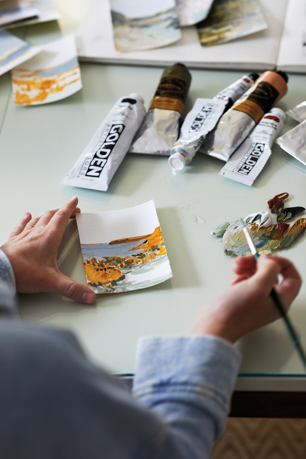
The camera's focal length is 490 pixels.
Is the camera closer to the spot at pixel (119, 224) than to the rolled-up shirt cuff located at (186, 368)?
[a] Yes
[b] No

[b]

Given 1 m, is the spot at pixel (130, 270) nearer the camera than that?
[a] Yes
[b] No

[a]

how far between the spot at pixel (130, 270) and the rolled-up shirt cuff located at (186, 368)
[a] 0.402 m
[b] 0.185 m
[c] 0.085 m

[b]

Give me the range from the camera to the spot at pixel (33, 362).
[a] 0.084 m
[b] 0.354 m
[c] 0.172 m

[b]

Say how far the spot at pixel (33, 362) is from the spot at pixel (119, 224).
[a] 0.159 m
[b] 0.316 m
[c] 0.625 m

[b]

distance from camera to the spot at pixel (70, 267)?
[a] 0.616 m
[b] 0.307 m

[a]

